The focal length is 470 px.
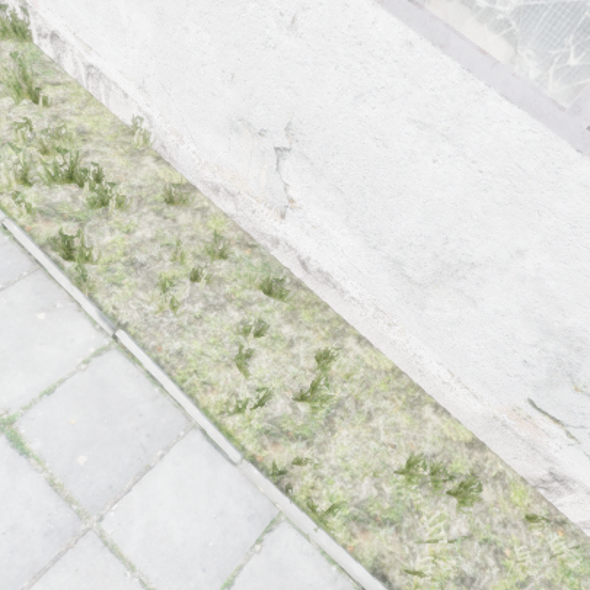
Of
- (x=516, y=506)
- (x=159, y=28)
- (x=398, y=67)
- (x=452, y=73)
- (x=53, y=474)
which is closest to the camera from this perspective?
(x=452, y=73)

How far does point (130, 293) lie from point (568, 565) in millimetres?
4571

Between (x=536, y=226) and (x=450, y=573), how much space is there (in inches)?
114

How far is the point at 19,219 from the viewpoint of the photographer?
4389 mm

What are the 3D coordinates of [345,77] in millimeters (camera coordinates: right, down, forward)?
(356, -1518, 3199)

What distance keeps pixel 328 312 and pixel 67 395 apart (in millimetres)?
2502

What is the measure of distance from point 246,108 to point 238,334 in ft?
6.67

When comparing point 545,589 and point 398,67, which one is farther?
point 545,589

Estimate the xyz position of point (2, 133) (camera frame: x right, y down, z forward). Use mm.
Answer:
(-3049, -1691, 4805)

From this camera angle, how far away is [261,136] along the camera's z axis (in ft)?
13.3

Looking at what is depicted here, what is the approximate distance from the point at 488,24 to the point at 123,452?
9.00m

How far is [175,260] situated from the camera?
4.61 metres

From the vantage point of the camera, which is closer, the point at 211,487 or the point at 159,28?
the point at 211,487

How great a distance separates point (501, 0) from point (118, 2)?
6.81 m

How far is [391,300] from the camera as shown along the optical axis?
425 cm

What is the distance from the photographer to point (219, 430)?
3.96 meters

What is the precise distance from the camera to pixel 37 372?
3779mm

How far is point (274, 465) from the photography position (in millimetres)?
3811

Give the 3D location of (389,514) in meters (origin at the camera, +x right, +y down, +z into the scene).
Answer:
(0.80, 1.85, 4.01)

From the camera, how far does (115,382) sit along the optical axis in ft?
12.8

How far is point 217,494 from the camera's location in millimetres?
3672

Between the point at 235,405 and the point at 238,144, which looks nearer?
the point at 235,405

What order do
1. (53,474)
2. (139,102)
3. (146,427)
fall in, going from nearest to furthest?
(53,474), (146,427), (139,102)
